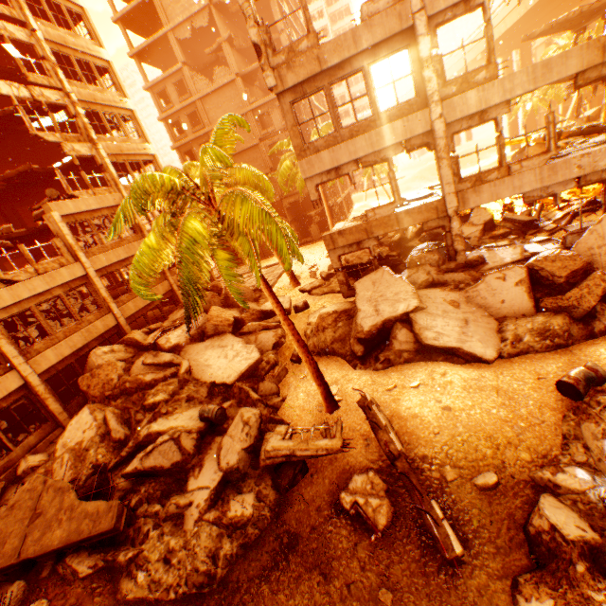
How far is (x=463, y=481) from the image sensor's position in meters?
6.16

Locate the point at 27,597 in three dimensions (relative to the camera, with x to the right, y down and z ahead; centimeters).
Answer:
(-634, 678, 699)

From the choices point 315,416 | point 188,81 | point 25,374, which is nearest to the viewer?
point 315,416

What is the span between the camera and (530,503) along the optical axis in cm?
551

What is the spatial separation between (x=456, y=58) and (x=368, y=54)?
225 ft

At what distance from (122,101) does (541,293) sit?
86.8ft

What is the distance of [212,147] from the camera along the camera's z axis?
21.3 feet

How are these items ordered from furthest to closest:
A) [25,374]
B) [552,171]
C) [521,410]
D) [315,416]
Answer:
[25,374] > [552,171] > [315,416] > [521,410]

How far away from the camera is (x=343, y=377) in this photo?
1070 centimetres

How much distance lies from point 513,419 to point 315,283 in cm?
1300

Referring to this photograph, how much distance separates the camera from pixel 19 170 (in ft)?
56.5

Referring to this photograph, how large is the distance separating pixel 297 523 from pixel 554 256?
34.9 feet

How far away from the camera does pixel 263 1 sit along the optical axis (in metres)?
31.3

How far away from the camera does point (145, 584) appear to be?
22.4 feet

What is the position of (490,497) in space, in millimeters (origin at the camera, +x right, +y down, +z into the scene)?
(3609, 3755, 5848)

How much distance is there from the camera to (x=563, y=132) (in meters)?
13.9

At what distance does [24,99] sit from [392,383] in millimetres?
21478

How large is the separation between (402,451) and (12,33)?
25.0 metres

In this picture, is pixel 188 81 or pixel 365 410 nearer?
pixel 365 410

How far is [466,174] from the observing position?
5994 cm

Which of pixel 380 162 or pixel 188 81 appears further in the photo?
pixel 188 81

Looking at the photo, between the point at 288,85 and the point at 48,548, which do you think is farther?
the point at 288,85

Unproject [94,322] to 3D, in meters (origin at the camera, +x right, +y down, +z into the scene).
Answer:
(-10.78, 1.00, 15.64)
